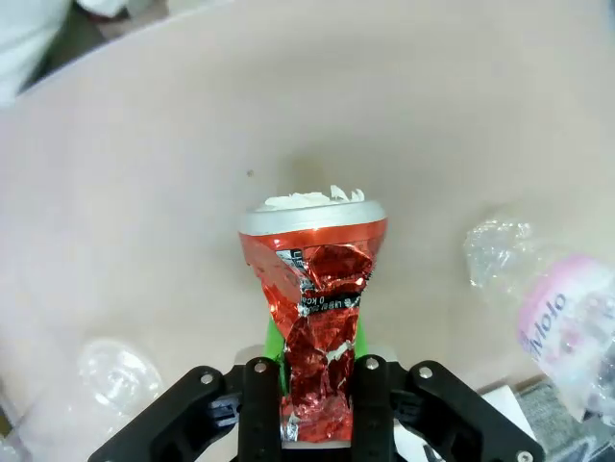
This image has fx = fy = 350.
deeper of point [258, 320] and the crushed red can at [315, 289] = Point [258, 320]
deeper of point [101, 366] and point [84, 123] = Point [101, 366]
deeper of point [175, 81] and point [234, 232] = Point [234, 232]
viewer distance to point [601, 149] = 7.9 in
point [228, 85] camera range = 7.0 in
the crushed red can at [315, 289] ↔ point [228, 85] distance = 5.3 in
